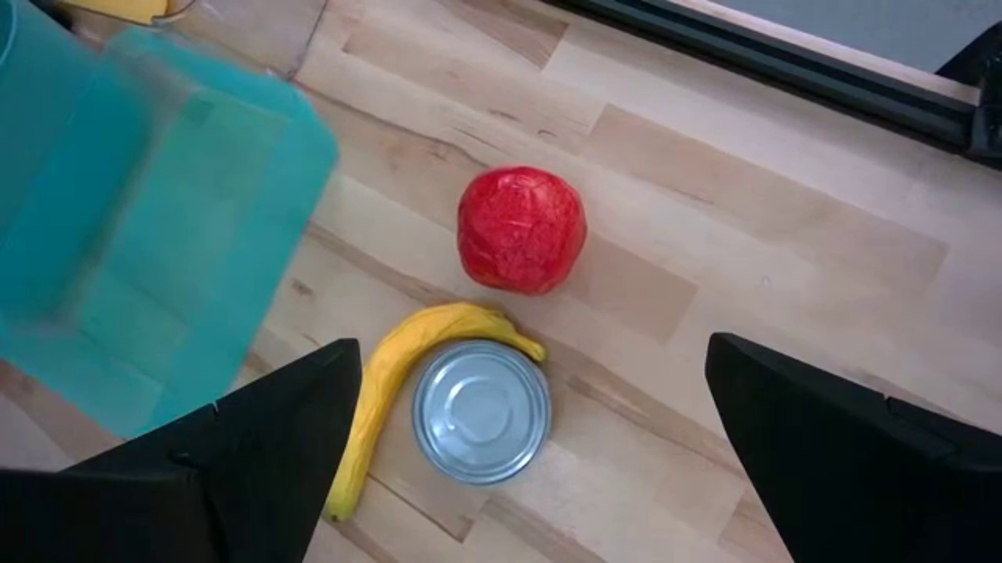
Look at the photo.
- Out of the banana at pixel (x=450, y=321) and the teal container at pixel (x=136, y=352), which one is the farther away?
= teal container
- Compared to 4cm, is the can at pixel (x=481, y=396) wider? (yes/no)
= yes
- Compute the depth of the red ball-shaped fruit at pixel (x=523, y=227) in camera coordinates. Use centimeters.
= 27.6
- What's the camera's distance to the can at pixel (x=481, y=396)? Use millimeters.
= 313
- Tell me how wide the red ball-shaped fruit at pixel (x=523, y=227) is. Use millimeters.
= 72
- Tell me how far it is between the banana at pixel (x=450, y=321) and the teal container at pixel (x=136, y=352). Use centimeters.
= 28.0
